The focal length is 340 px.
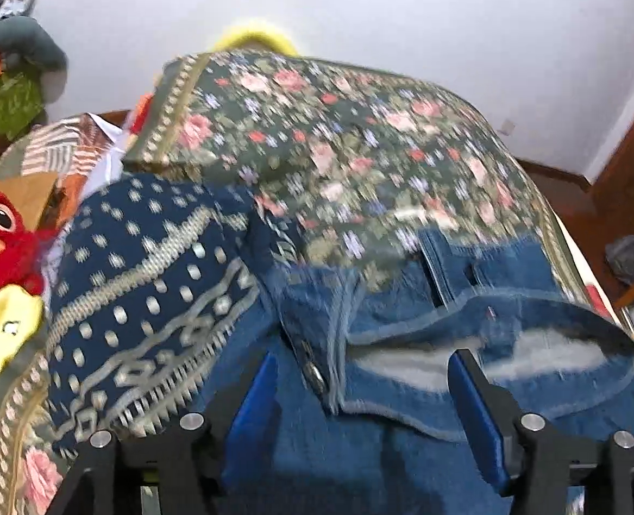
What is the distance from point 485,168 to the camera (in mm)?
444

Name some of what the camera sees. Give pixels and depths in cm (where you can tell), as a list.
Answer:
- floral bedspread (340, 149): 44.9 cm
- blue denim jacket (416, 356)
- navy patterned cloth (145, 301): 18.1 cm

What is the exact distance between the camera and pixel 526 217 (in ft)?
1.48

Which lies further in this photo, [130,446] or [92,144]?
[92,144]

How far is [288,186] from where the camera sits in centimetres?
41.7

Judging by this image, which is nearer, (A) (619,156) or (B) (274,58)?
(B) (274,58)

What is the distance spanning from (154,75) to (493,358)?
1365mm

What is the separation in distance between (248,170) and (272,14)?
93.6 centimetres

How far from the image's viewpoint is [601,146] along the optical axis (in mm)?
1441

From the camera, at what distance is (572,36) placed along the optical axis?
0.93 metres

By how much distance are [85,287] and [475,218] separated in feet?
1.41

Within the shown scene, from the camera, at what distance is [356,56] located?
110.5 cm

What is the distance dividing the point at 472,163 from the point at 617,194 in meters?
1.81

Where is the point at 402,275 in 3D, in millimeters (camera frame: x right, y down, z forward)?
(79, 16, 302)

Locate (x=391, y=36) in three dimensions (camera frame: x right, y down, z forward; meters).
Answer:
(0.249, -0.841, 1.036)

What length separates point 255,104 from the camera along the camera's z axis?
41.4 centimetres

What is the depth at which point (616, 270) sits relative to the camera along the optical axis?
110.0 cm

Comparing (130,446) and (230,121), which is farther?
(230,121)
